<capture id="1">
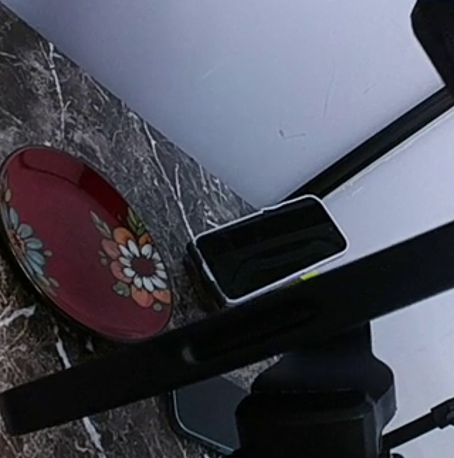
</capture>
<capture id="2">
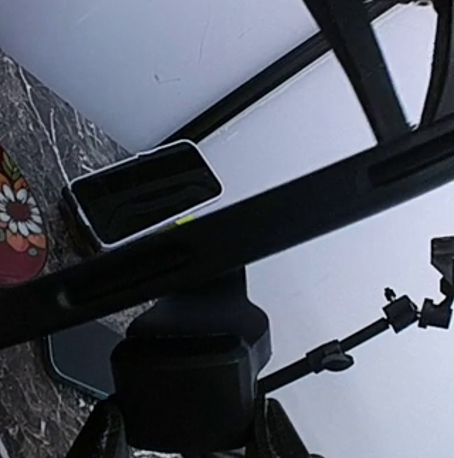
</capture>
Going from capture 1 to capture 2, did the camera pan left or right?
right
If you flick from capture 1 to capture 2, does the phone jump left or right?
left
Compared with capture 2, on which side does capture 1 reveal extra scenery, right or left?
left
